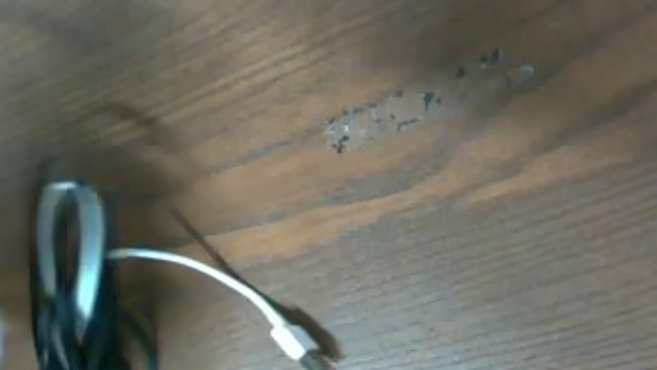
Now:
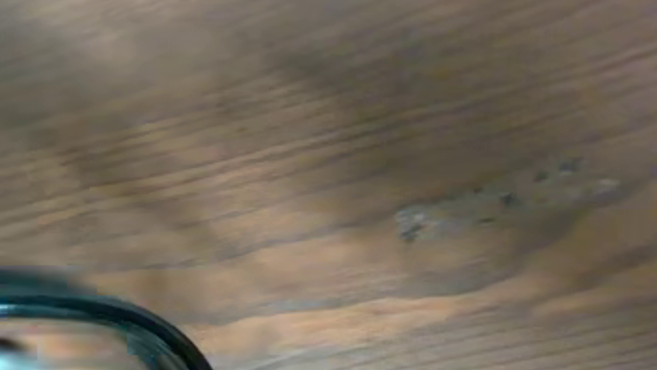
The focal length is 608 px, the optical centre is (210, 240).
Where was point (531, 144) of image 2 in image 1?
[448, 43]
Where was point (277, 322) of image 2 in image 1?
[229, 238]
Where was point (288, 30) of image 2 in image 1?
out of view
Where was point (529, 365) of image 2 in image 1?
[454, 255]
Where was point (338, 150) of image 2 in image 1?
[272, 75]
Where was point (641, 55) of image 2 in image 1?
out of view
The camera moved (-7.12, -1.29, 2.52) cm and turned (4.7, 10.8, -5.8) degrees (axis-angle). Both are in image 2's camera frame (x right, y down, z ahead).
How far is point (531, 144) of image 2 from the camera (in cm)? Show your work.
Same point in image 1: (448, 43)
Lens distortion: small
With the camera's turn undone = (448, 43) rotated by (-4.7, -10.8, 5.8) degrees = (335, 123)
Parallax in x = 335 - 531 = -196 px
Pixels from centre = 335 - 210 = 125 px
Depth = (focal length * move right - pixels from centre * move ahead) / parallax = (608 * (-7.12) - 125 * 2.52) / (-196) = (-4328.96 - 315) / (-196) = -4643.96 / (-196) = 23.7 cm
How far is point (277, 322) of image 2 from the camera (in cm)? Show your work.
Same point in image 1: (229, 238)
Lens distortion: small
With the camera's turn undone = (229, 238) rotated by (-4.7, -10.8, 5.8) degrees = (111, 284)
Parallax in x = 111 - 277 = -166 px
Pixels from centre = 111 - 210 = -99 px
Depth = (focal length * move right - pixels from centre * move ahead) / parallax = (608 * (-7.12) - (-99) * 2.52) / (-166) = (-4328.96 - (-249.48)) / (-166) = -4079.48 / (-166) = 24.6 cm
